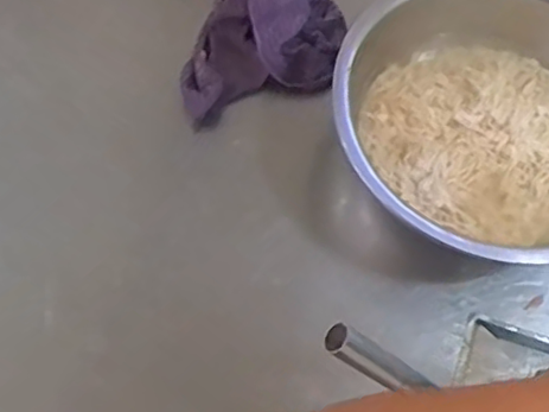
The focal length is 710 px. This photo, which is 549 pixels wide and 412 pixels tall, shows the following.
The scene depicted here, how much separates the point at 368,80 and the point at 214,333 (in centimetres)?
32.6

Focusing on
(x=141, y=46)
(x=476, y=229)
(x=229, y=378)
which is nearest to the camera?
(x=229, y=378)

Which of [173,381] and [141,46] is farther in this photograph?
[141,46]

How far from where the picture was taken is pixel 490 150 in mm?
761

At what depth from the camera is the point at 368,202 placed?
2.715ft

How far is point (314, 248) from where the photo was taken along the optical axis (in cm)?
74.0

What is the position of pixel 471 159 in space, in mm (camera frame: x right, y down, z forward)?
(209, -49, 754)

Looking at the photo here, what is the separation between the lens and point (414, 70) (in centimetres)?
80.3

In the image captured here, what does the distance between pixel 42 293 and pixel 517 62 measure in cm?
59.2

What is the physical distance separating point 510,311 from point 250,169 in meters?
0.313

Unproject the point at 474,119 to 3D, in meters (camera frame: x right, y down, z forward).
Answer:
(0.219, -0.095, 0.775)

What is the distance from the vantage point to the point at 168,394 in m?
0.664

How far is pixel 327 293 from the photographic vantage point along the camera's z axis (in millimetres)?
710

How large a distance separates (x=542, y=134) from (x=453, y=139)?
0.099 meters

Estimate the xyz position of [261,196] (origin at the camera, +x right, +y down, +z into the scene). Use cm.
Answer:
(-1.5, -1.1, 79.1)

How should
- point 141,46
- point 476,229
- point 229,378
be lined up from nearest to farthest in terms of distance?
point 229,378 < point 476,229 < point 141,46

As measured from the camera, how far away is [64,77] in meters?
0.928

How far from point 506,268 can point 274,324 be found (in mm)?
262

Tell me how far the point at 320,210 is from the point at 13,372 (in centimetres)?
40.0

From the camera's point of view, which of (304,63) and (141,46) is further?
(141,46)

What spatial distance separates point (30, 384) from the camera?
732 millimetres

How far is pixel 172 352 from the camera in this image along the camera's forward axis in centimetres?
68.0

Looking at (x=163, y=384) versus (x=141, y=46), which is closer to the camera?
(x=163, y=384)
